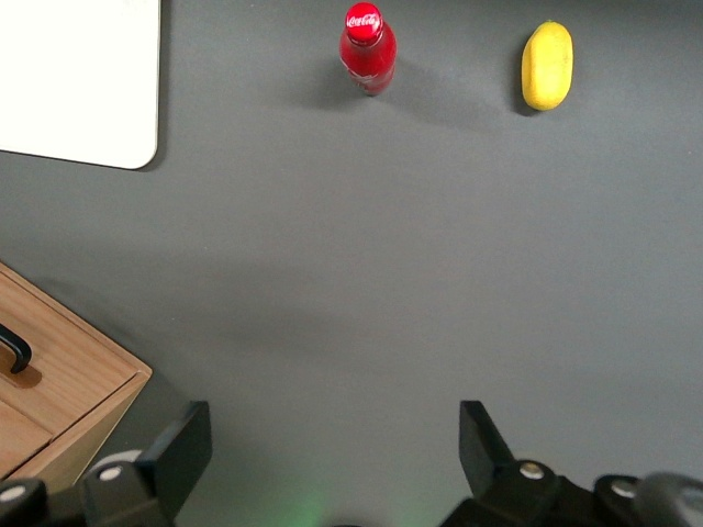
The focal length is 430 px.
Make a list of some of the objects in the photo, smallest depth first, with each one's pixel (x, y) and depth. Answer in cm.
- red Coca-Cola bottle: [367, 43]; 32.0 cm
- yellow mango: [547, 58]; 42.9 cm
- wooden drawer box: [77, 383]; 48.8 cm
- white rectangular board: [79, 78]; 50.1 cm

